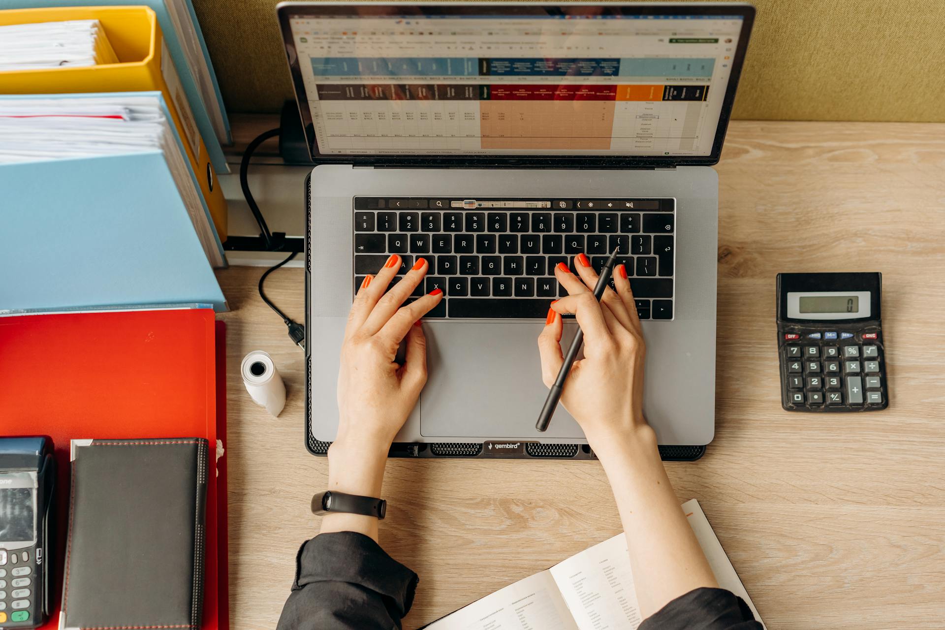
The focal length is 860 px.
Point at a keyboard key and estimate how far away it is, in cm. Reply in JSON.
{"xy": [498, 307], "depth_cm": 73.7}
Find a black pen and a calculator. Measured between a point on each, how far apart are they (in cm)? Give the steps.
Black pen: at (573, 350), depth: about 70.1 cm
Calculator: at (831, 342), depth: about 76.9 cm
Offset in the image plane: about 23.9 cm
Depth offset = 76.9 - 70.1 = 6.8 cm
Straight-line distance = sqrt(offset in the image plane^2 + depth offset^2) = sqrt(23.9^2 + 6.8^2) = 24.8 cm
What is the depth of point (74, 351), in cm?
75.2
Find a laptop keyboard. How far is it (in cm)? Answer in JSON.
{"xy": [518, 247], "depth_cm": 73.4}
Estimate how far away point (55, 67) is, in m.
0.61
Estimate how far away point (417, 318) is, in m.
0.72
